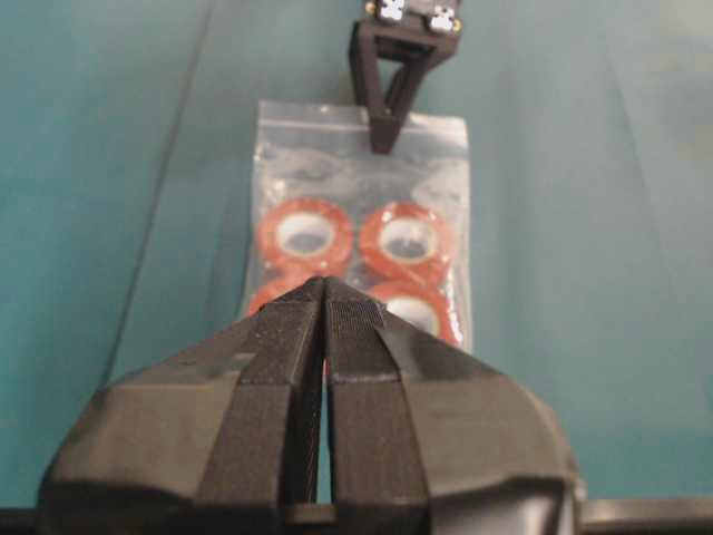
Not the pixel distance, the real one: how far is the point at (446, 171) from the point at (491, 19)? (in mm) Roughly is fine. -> 195 mm
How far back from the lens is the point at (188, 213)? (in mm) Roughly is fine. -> It's about 457 mm away.
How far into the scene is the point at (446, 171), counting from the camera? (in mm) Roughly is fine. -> Maybe 483 mm.
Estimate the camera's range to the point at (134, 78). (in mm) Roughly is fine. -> It's roughly 542 mm from the lens.
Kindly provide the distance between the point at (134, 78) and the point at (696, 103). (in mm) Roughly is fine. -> It's about 430 mm.
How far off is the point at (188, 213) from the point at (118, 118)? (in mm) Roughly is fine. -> Estimated: 111 mm.
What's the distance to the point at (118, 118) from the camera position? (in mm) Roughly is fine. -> Looks like 513 mm.
